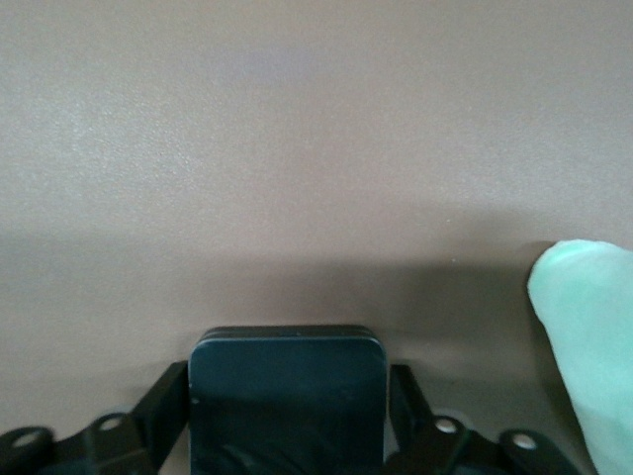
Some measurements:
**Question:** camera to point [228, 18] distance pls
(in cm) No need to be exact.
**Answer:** Maybe 14 cm.

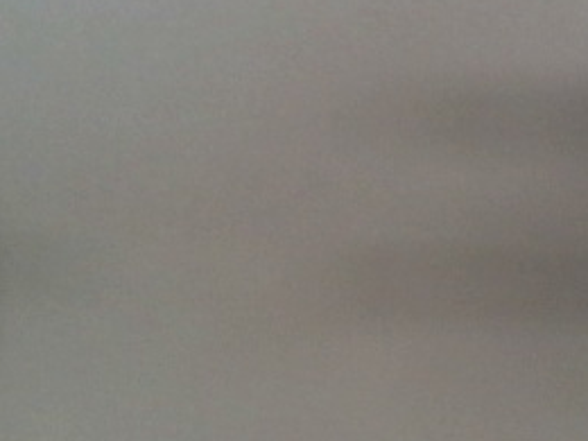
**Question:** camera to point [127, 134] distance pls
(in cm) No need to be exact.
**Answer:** Maybe 43 cm.

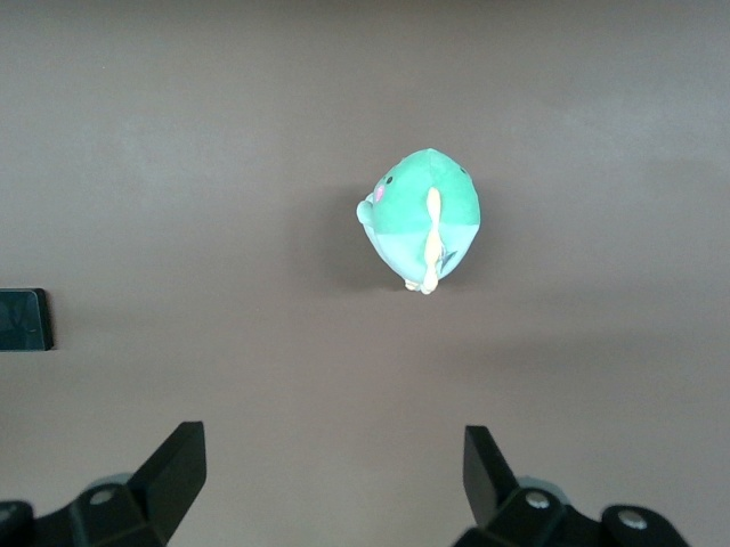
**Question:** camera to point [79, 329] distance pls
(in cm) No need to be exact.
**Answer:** Maybe 59 cm.

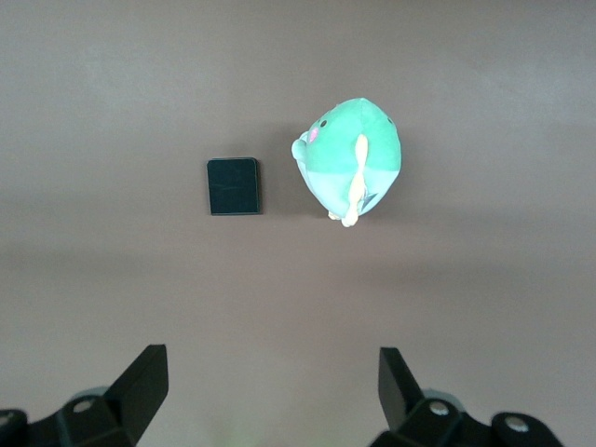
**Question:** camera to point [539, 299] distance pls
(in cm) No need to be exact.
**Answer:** Maybe 58 cm.

